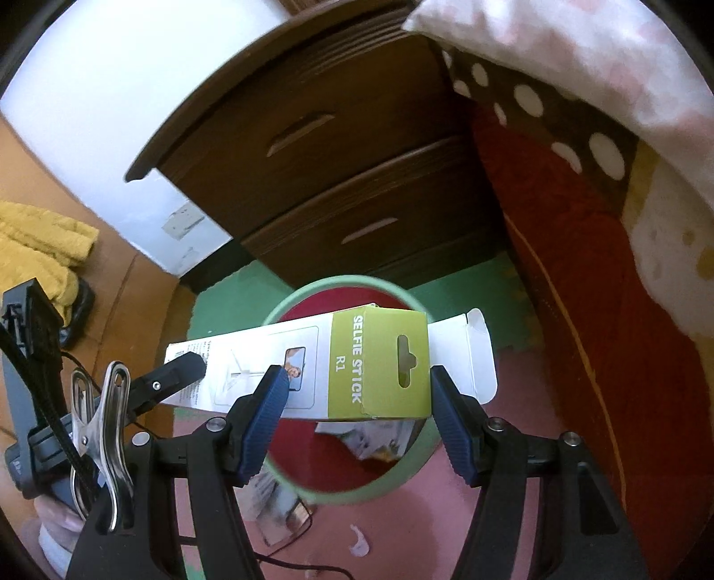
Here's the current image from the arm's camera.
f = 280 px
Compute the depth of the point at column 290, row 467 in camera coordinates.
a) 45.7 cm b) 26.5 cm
b

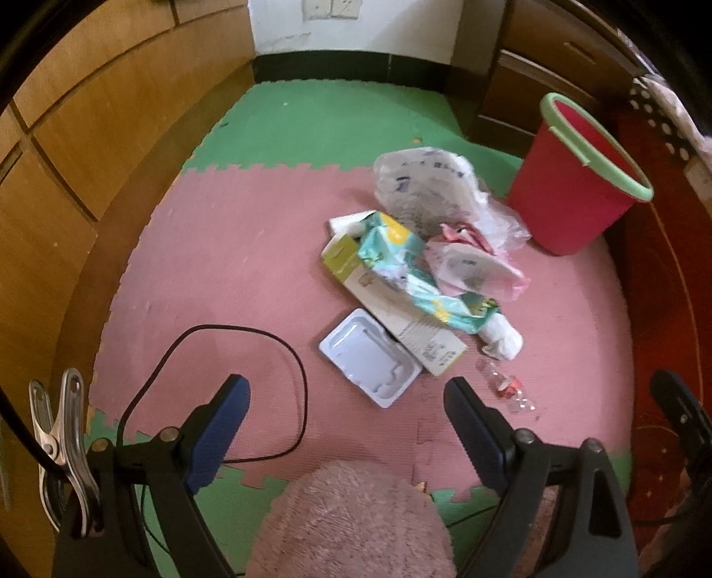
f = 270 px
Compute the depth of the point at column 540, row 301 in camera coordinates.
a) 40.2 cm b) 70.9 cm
a

